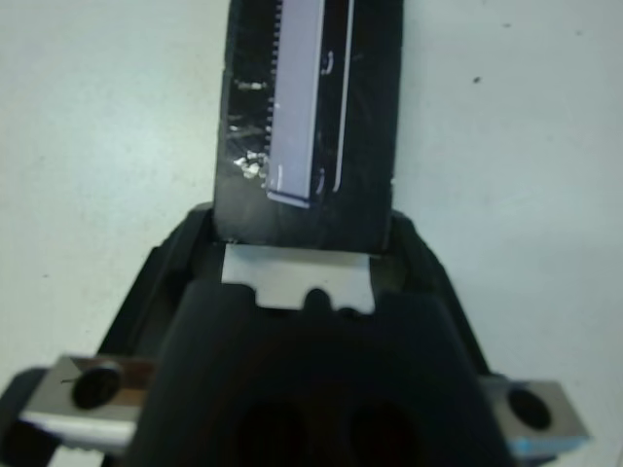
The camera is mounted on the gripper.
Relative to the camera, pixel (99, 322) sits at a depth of 13.7 cm.
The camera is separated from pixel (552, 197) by 13.9 cm.
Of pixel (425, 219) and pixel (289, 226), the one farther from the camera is pixel (425, 219).
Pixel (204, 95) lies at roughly 13.7 cm from the camera.
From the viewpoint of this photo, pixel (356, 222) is 9.4 cm away.
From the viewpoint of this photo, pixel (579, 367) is 14.0 cm away.
